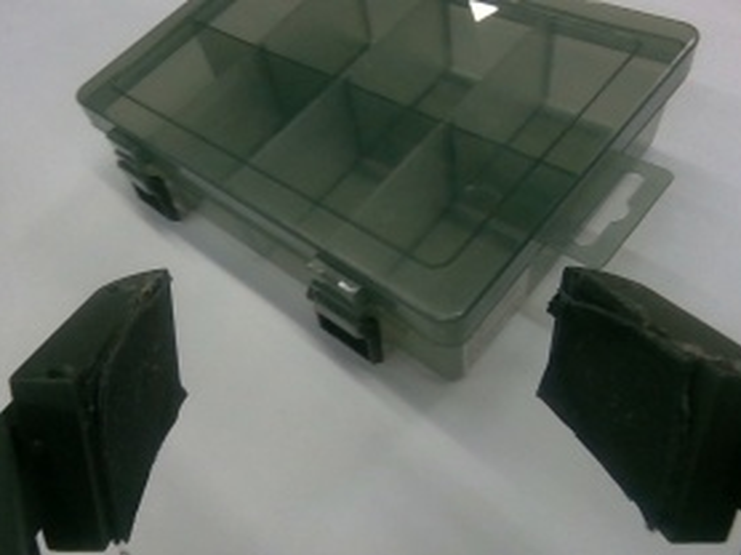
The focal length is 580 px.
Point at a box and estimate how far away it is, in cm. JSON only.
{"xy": [366, 166], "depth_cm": 24.7}
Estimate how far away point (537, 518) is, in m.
0.165
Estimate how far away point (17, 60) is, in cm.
37.0
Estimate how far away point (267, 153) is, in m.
0.208
